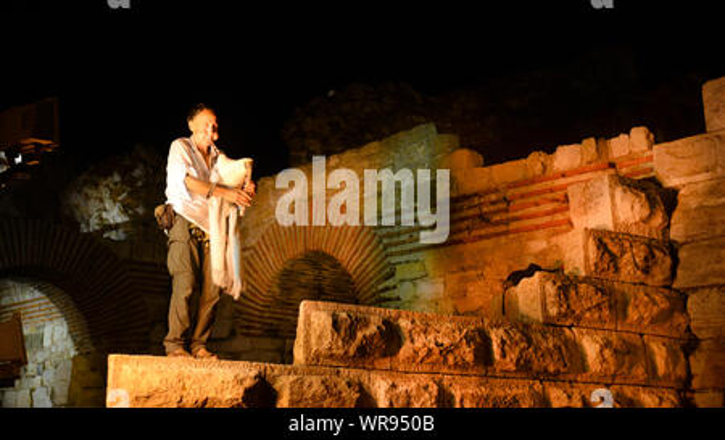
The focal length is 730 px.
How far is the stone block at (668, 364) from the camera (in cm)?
485.9
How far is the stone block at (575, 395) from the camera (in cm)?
435.2
